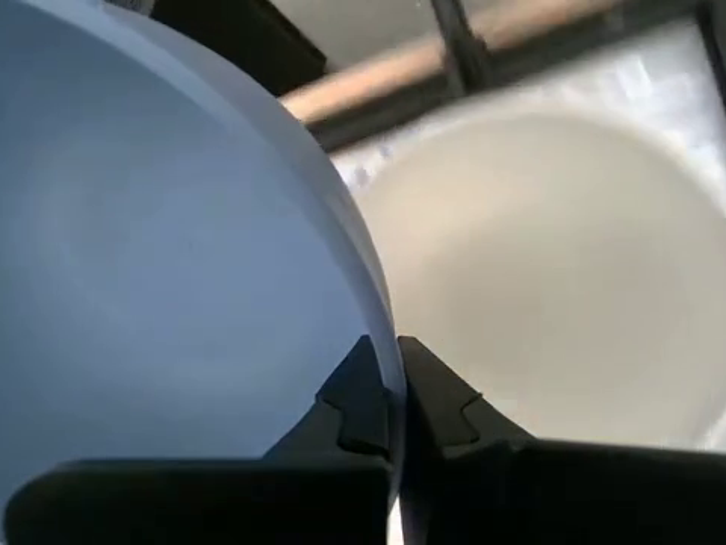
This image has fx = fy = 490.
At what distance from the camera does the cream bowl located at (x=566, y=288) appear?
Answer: 24.6 centimetres.
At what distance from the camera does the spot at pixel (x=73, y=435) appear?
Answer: 14.4 centimetres.
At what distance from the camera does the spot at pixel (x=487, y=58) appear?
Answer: 26.5 centimetres.
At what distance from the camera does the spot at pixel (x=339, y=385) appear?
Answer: 8.0 centimetres.
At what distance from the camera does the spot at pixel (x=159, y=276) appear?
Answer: 13.8 centimetres.
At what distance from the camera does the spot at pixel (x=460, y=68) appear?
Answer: 26.6 centimetres.
